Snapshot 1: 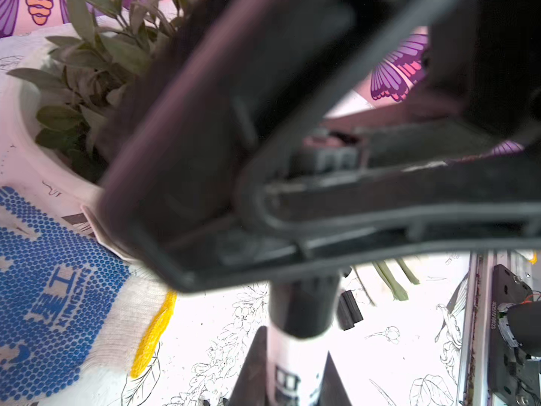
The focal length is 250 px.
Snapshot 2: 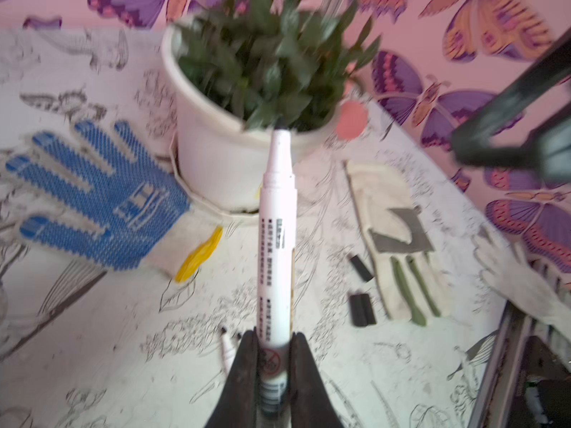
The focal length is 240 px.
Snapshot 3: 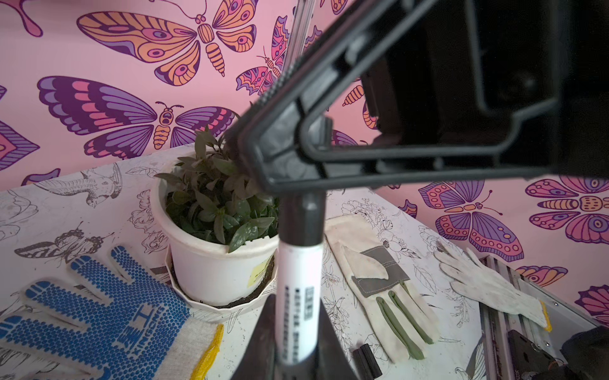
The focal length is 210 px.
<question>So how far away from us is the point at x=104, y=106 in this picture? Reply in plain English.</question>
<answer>The point at x=104, y=106 is at a depth of 37.7 centimeters.</answer>
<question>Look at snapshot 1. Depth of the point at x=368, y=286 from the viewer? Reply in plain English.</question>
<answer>Seen from the camera, the point at x=368, y=286 lies at a depth of 32.3 centimeters.</answer>
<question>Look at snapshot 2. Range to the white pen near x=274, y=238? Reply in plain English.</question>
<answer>The white pen near x=274, y=238 lies at roughly 8.4 centimeters from the camera.</answer>
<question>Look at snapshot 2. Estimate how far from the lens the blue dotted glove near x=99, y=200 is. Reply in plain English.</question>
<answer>Looking through the camera, the blue dotted glove near x=99, y=200 is about 23.8 centimeters away.</answer>
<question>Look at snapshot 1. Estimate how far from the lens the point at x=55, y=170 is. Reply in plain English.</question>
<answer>From where the picture was taken, the point at x=55, y=170 is about 14.1 centimeters away.</answer>
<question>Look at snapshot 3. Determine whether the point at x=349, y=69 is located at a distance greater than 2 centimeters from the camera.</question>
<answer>yep</answer>
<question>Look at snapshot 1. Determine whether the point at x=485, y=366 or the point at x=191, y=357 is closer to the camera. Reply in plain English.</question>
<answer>Between the point at x=485, y=366 and the point at x=191, y=357, the lens is nearest to the point at x=191, y=357.</answer>
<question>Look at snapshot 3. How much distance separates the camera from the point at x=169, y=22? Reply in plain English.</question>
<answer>The camera depth at the point at x=169, y=22 is 39.2 centimeters.</answer>
